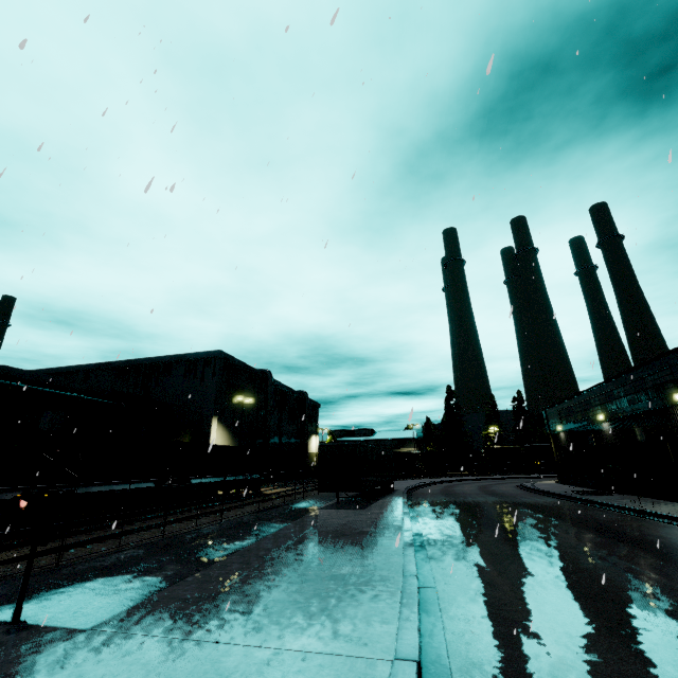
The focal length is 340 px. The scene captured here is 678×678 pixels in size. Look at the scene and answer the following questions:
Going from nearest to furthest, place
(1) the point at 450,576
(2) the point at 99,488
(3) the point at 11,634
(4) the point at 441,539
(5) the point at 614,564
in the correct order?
1. (3) the point at 11,634
2. (1) the point at 450,576
3. (5) the point at 614,564
4. (4) the point at 441,539
5. (2) the point at 99,488

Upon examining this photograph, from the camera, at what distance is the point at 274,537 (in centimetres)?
1234

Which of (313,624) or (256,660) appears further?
(313,624)

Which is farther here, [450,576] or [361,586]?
[450,576]

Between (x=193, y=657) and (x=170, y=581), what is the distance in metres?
5.48

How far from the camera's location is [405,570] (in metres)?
8.13

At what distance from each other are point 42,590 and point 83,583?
789mm

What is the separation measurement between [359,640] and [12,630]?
5726mm

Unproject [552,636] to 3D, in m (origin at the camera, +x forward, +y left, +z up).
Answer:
(5.55, -3.49, -4.86)

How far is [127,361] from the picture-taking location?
43.3m

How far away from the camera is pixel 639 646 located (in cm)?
518

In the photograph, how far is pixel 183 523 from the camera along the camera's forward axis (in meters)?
15.7

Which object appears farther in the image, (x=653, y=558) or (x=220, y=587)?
(x=653, y=558)

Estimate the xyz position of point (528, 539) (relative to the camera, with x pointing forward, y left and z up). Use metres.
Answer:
(12.31, -6.87, -7.29)

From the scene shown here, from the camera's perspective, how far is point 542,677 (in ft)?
14.8

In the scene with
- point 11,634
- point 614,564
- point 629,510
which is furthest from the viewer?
point 629,510

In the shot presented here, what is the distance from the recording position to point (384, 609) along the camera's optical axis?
6.04 m

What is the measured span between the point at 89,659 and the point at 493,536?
12874 mm

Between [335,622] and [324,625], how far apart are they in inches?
8.0

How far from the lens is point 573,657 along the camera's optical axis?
4.94 meters

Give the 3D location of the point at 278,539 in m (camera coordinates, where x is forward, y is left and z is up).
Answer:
(11.97, 2.15, -7.09)

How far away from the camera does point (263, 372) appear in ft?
171

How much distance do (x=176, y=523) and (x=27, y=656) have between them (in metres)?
12.1
